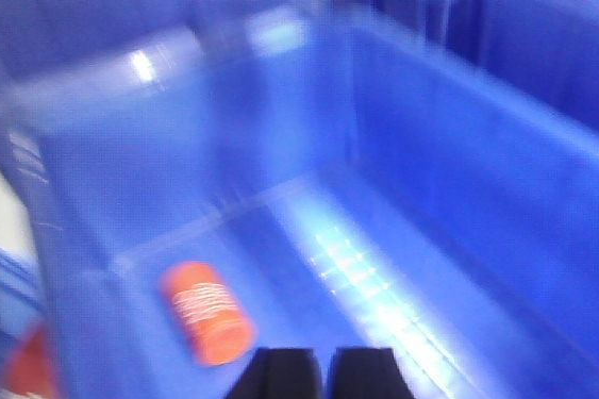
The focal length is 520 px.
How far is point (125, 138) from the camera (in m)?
0.466
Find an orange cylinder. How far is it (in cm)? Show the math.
Location: (205, 311)
Edge pixels: (181, 324), (234, 298)
Apparent size = sqrt((234 - 181)^2 + (324 - 298)^2) = 59 px
Real size ≈ 4.9 cm
Depth = focal length * real size / apparent size = 520 * 4.9 / 59 = 43.2 cm
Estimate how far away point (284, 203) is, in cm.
56.8
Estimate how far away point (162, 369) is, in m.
0.438
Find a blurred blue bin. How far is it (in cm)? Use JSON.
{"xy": [498, 213], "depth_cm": 41.6}
